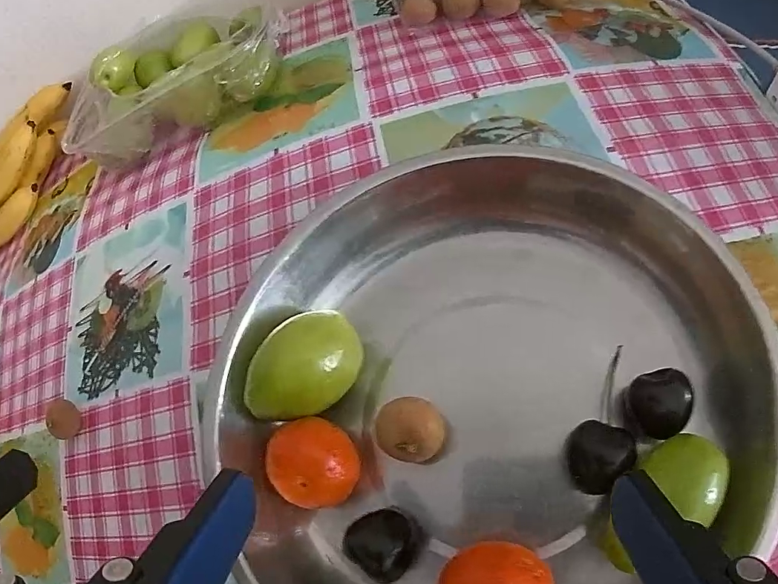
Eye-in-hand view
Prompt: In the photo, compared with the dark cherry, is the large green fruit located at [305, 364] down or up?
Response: Up

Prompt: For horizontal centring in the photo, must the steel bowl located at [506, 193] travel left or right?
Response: Left

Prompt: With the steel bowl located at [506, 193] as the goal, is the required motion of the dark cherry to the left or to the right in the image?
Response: Right

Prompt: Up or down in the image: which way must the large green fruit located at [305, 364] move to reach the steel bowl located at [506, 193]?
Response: Up

